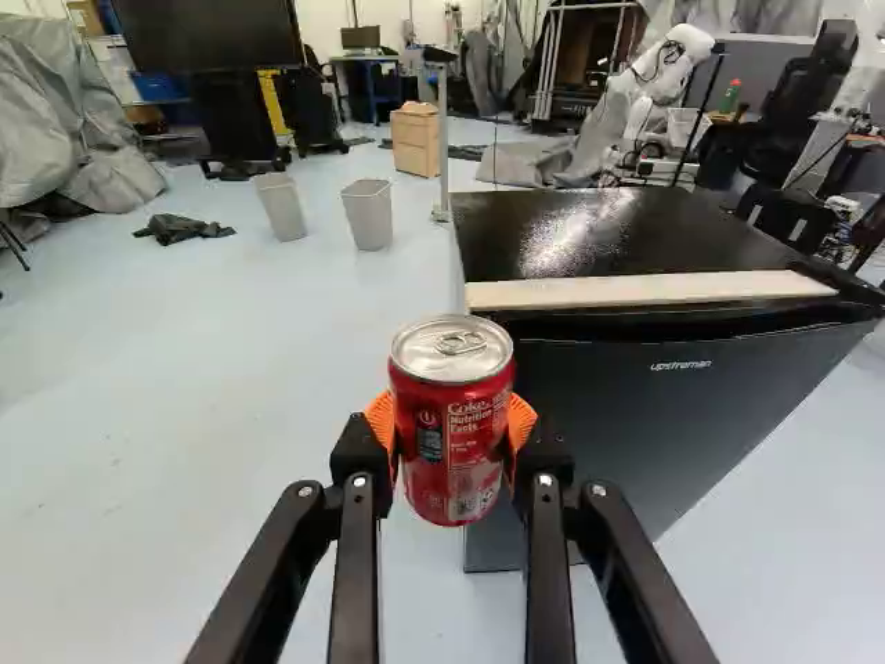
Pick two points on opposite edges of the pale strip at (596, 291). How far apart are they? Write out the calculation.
Actual span: about 42.0 cm
Opposite edges: (466, 296), (818, 283)
Span in the image = sqrt((818 - 466)^2 + (296 - 283)^2) = 352 px
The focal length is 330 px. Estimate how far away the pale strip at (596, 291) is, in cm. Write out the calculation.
Distance = focal length * actual span / span in the image = 330 * 42.0 / 352 = 39.4 cm
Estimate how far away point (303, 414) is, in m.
1.206
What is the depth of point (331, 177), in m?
3.536
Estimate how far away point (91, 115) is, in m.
2.572
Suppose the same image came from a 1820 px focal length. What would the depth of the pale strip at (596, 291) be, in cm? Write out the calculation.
Distance = focal length * actual span / span in the image = 1820 * 42.0 / 352 = 217.2 cm
